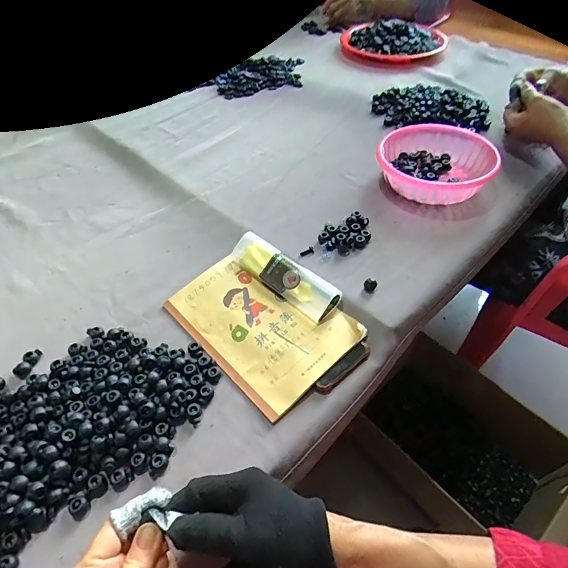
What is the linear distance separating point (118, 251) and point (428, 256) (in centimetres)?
43.3

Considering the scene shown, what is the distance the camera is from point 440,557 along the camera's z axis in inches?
10.94

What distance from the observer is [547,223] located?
2.179 feet

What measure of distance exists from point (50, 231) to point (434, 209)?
0.582 m

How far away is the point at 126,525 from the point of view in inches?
11.16

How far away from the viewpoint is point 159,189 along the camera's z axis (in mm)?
641

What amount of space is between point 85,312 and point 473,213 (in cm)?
54.1

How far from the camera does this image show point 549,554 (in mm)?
277

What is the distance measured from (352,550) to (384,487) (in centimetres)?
57.0

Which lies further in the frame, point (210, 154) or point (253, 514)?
point (210, 154)

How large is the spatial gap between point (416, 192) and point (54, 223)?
555 mm

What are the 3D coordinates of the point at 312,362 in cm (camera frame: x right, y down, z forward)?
(3.0, 8.4, 41.0)

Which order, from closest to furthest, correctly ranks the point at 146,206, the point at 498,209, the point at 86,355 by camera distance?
1. the point at 86,355
2. the point at 498,209
3. the point at 146,206

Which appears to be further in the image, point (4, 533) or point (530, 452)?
point (530, 452)

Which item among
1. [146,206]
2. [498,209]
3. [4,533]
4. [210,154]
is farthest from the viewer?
[210,154]

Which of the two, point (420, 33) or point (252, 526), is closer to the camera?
point (252, 526)

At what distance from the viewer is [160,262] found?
54.1 cm

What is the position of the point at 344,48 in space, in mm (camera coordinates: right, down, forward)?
(160, -622, 1015)

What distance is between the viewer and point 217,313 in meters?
0.464

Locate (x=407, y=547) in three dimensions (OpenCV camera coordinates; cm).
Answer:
(9.1, 19.3, 28.2)

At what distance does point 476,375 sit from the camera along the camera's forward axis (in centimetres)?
75.7

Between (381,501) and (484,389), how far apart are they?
310 millimetres

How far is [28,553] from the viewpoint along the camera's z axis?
31.7cm
